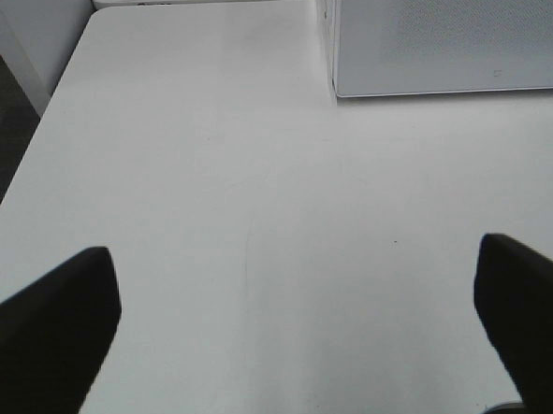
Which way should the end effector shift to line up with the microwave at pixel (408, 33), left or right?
Right.

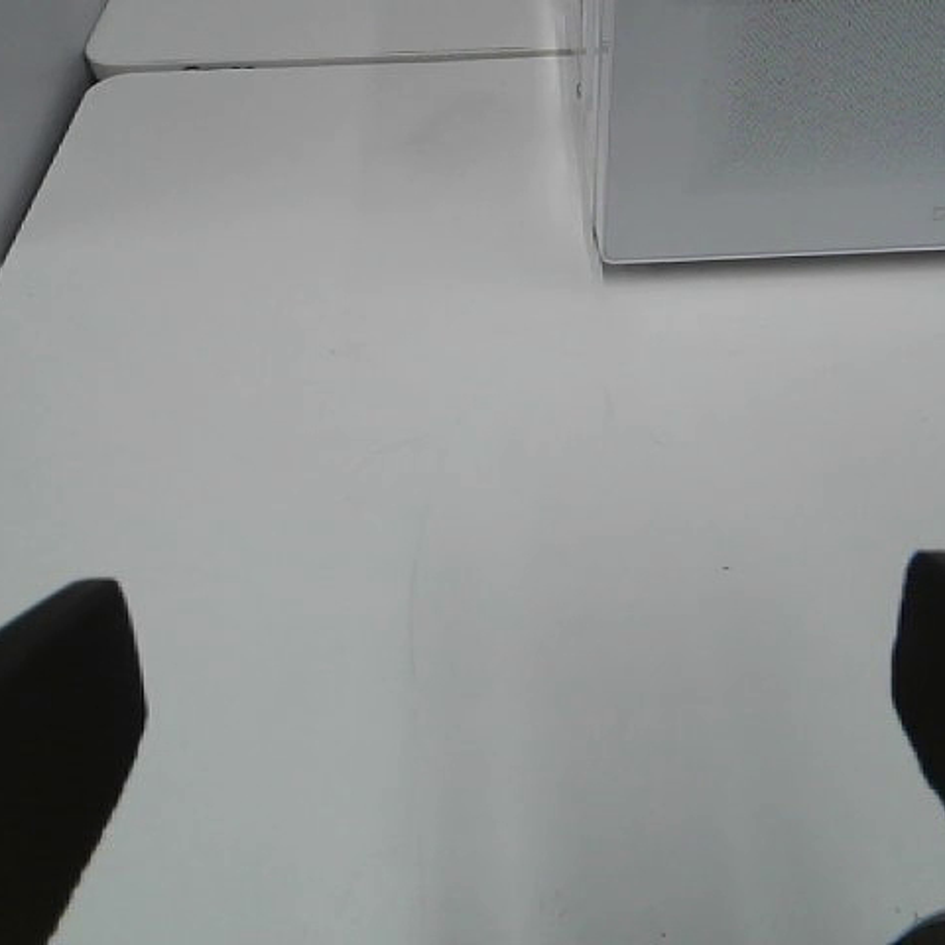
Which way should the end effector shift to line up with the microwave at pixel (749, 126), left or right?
Right.

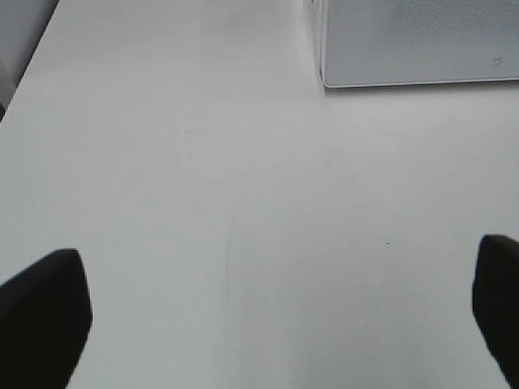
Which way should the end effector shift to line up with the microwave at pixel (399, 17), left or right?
Right.

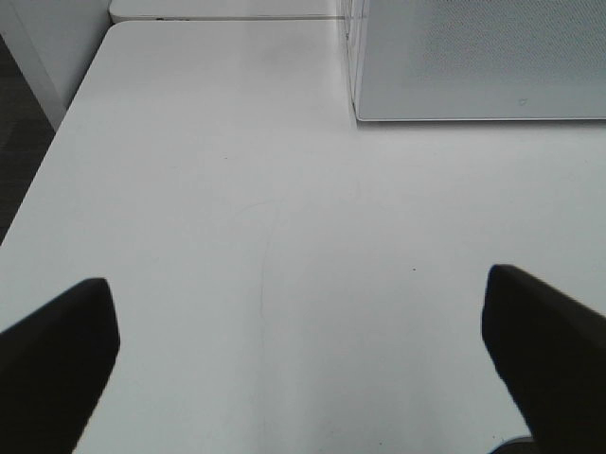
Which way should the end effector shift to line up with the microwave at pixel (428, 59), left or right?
Right.

